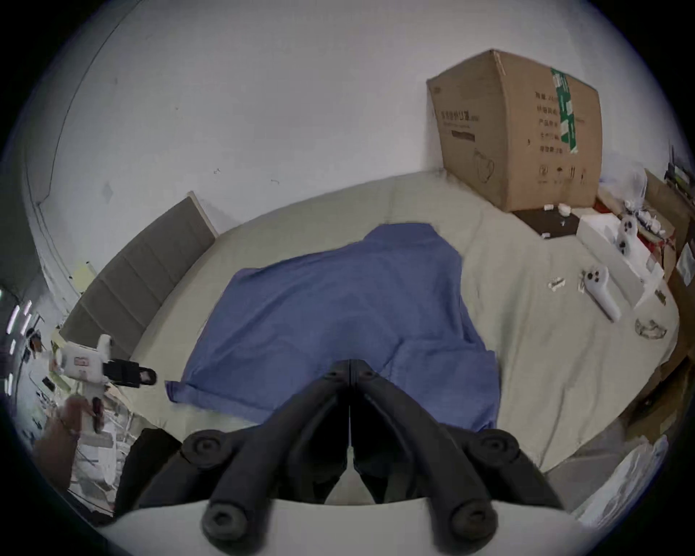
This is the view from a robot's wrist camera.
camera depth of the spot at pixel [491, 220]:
479 mm.
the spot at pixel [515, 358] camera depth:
220 mm.
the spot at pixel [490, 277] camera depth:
342 mm.
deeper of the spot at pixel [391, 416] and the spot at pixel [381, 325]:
The spot at pixel [381, 325].
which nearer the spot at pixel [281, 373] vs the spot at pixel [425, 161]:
The spot at pixel [281, 373].
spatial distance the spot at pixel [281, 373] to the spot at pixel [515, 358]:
377 mm.
